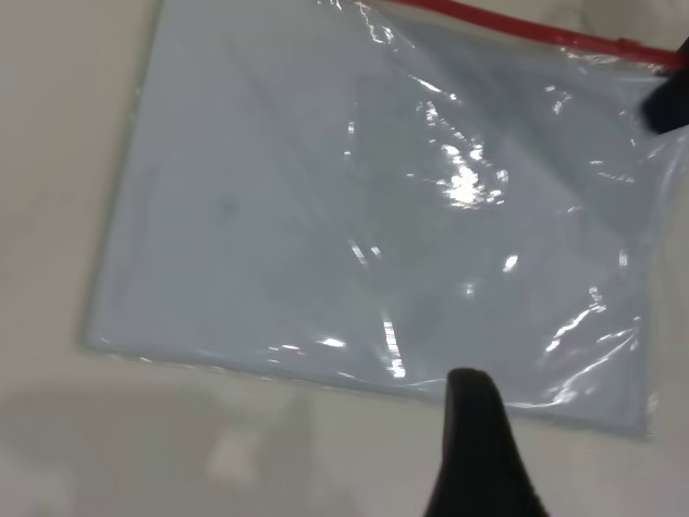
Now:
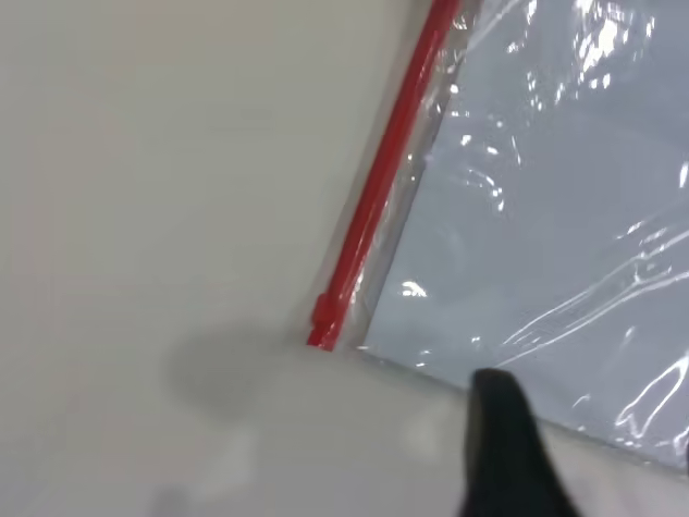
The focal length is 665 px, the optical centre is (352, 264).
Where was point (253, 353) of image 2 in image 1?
[122, 299]
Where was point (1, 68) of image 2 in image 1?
[5, 43]
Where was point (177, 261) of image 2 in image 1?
[88, 219]
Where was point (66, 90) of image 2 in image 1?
[48, 76]
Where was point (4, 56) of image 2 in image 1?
[11, 36]
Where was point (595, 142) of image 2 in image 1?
[401, 231]
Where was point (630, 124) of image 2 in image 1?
[425, 228]
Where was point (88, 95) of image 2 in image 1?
[63, 84]
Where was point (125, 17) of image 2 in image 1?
[109, 42]
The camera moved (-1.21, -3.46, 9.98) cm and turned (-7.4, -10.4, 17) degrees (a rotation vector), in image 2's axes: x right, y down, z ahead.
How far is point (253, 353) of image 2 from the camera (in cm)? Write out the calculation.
Match in image 1: (122, 299)
Lens distortion: small
Corrected for the turn = (122, 299) rotated by (7.4, 10.4, -17) degrees = (256, 260)
Shift in y = 260 - 353 = -93 px
Pixels from centre = 260 - 264 = -4 px
Depth = (focal length · move down - pixels from centre · move ahead) / shift = (665 · (-3.46) - (-4) · 9.98) / (-93) = (-2300.9 - (-39.92)) / (-93) = -2260.98 / (-93) = 24.3 cm
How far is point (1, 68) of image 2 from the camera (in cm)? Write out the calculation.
Match in image 1: (5, 43)
Lens distortion: small
Corrected for the turn = (5, 43) rotated by (7.4, 10.4, -17) degrees = (77, 59)
Shift in x = 77 - 1 = 76 px
Pixels from centre = 77 - 352 = -275 px
Depth = (focal length · move right - pixels from centre · move ahead) / shift = (665 · (-1.21) - (-275) · 9.98) / 76 = (-804.65 - (-2744.5)) / 76 = 1939.85 / 76 = 25.5 cm
